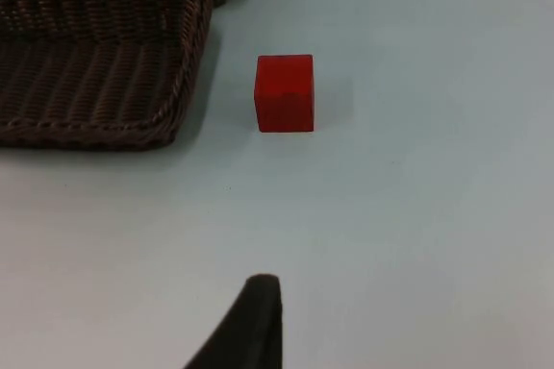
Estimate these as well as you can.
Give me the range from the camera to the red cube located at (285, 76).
About 19.4 in.

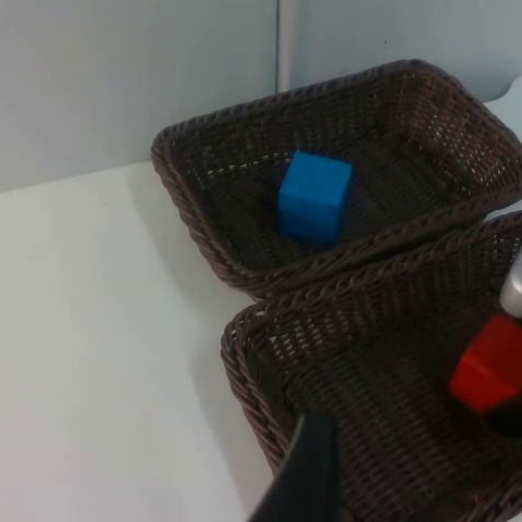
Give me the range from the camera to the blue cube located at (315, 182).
About 21.1 in.

